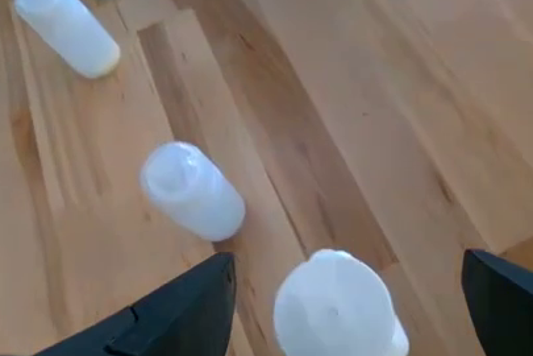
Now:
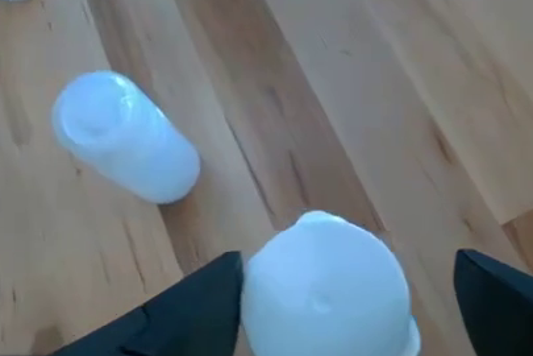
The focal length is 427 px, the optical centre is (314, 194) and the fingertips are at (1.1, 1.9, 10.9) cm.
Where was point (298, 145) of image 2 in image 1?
[325, 193]
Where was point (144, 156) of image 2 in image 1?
[205, 205]
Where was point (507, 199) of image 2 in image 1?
[499, 233]
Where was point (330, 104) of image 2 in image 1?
[351, 158]
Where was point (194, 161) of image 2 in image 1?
[240, 206]
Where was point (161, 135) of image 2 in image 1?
[218, 188]
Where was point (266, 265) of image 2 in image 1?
[291, 289]
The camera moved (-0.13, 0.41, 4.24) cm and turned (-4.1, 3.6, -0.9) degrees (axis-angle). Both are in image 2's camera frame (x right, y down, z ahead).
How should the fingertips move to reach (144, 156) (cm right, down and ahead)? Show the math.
In image 1: (205, 205)
Lens distortion: small
With the camera's turn undone = (205, 205) rotated by (4.1, -3.6, 0.9) degrees = (176, 172)
Disparity in x = 176 - 144 = 32 px
Pixels from centre = 176 - 314 = -138 px
Depth = (focal length * move right - pixels from centre * move ahead) / disparity = (427 * (-0.13) - (-138) * 4.24) / 32 = (-55.51 - (-585.12)) / 32 = 529.61 / 32 = 16.6 cm
Right of the camera = (x - centre x) * depth / focal length = (144 - 314) * 16.6 / 427 = -6.6 cm
Down from the camera = (y - centre y) * depth / focal length = (156 - 194) * 16.6 / 427 = -1.5 cm
Offset = (right, down, depth) - fingertips = (-6.6, -1.5, 16.6) - (1.1, 1.9, 10.9) = (-7.7, -3.4, 5.7) cm
Would closing now pinch that exact spot? no
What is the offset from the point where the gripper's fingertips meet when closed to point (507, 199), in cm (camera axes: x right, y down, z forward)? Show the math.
In image 1: (499, 233)
Lens distortion: small
With the camera's turn undone = (499, 233) rotated by (4.1, -3.6, 0.9) degrees = (467, 204)
Disparity in x = 467 - 507 = -40 px
Pixels from centre = 467 - 314 = 153 px
Depth = (focal length * move right - pixels from centre * move ahead) / disparity = (427 * (-0.13) - 153 * 4.24) / (-40) = (-55.51 - 648.72) / (-40) = -704.23 / (-40) = 17.6 cm
Right of the camera = (x - centre x) * depth / focal length = (507 - 314) * 17.6 / 427 = 8.0 cm
Down from the camera = (y - centre y) * depth / focal length = (199 - 194) * 17.6 / 427 = 0.2 cm
Offset = (right, down, depth) - fingertips = (8.0, 0.2, 17.6) - (1.1, 1.9, 10.9) = (6.9, -1.7, 6.7) cm
Would closing now pinch that exact spot? no
